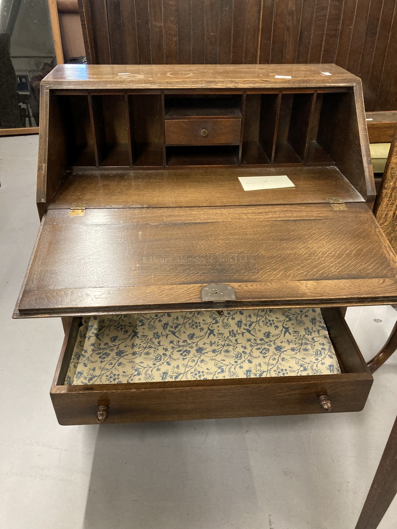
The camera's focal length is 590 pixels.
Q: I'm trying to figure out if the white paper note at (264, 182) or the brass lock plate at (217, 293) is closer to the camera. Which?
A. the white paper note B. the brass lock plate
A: B
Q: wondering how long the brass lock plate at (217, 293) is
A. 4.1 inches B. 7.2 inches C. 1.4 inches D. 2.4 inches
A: D
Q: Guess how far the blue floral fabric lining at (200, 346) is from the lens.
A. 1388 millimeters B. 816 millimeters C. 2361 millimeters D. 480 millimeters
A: A
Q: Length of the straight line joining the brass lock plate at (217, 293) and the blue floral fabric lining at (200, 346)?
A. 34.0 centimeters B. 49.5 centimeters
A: A
